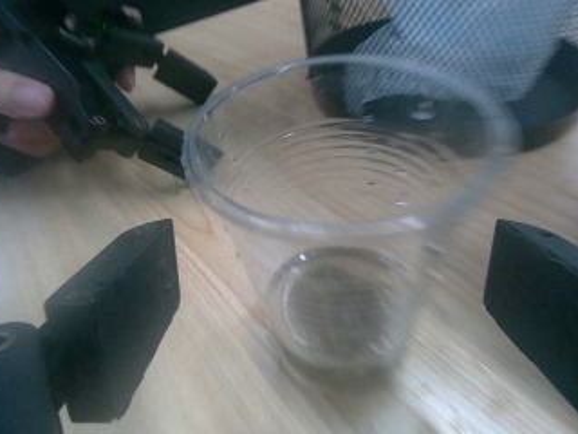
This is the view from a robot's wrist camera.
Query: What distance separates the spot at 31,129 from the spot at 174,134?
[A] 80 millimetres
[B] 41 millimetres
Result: [A] 80 millimetres
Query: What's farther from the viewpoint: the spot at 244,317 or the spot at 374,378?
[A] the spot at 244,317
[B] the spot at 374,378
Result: [A] the spot at 244,317
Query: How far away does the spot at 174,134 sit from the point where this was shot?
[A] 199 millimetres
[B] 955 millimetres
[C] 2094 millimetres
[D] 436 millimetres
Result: [A] 199 millimetres
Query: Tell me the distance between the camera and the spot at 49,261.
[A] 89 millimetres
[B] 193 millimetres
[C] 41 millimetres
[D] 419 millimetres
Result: [B] 193 millimetres
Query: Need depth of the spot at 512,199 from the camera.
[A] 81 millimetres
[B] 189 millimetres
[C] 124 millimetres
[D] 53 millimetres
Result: [B] 189 millimetres
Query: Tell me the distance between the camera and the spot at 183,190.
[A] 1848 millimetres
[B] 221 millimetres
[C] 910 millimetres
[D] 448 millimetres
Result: [B] 221 millimetres
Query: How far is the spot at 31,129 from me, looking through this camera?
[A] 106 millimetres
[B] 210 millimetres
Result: [B] 210 millimetres
